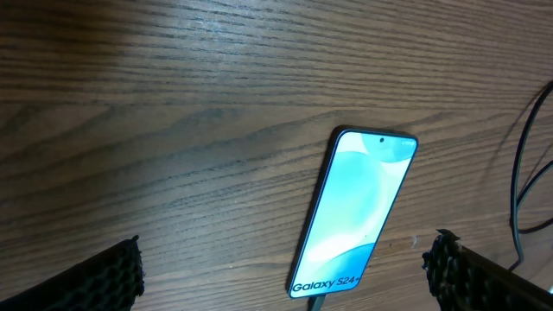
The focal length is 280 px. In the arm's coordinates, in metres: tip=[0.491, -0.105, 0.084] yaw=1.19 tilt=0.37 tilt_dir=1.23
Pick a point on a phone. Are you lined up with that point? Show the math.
Phone: at (369, 155)
Going straight down, the gripper lands at: (223, 152)
Error right in the picture ≈ 0.103 m
Error up in the picture ≈ -0.016 m
Picture right, in the arm's axes = (cos(yaw), sin(yaw)) = (cos(1.19), sin(1.19)) = (0.372, 0.928)
Picture up, in the arm's axes = (-sin(yaw), cos(yaw)) = (-0.928, 0.372)
Move = error right · picture right + error up · picture up = 0.103 · (0.372, 0.928) + (-0.016) · (-0.928, 0.372) = (0.053, 0.090) m
Goal = tip + move = (0.491, -0.105) + (0.053, 0.090) = (0.544, -0.015) m
Length of the move = √(0.053² + 0.090²) = 0.104 m
Lined up (within 0.02 m)? 0.104 ≥ 0.02, so no
